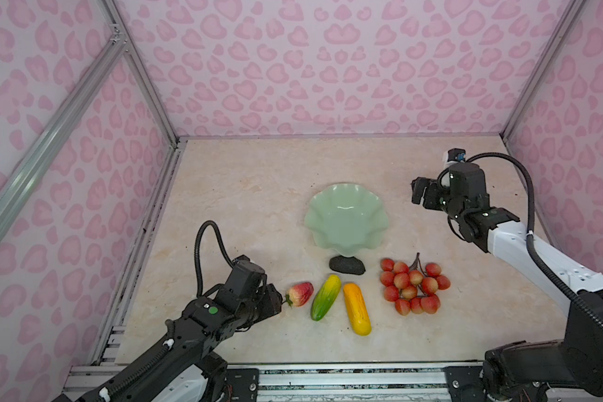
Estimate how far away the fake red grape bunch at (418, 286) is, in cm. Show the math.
Opposite edges: (384, 288), (451, 283)
Real span ≈ 17.0 cm
Apparent span = √((451 - 384)² + (288 - 283)²) = 67 px
Focal length ≈ 350 px
Distance from the camera = focal length · real span / apparent span = 350 · 17.0 / 67 = 88.8 cm
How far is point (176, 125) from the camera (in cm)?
123.5
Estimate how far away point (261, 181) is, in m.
1.114
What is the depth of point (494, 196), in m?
1.078
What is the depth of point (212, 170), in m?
1.157
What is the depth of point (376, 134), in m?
1.265
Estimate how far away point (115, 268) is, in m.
0.957
